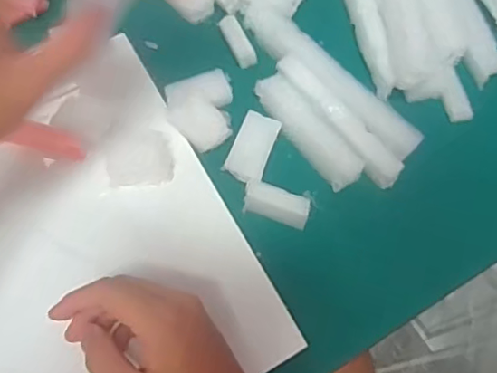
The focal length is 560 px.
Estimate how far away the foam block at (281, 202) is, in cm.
42.3
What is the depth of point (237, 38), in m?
0.48
